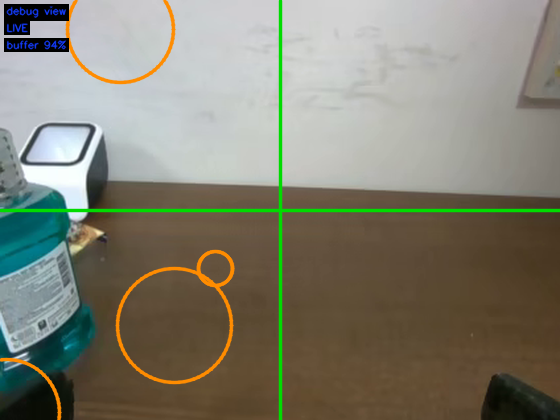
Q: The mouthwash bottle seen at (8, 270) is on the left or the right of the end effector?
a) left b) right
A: a) left
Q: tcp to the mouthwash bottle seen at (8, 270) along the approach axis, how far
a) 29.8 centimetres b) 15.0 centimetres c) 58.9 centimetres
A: b) 15.0 centimetres
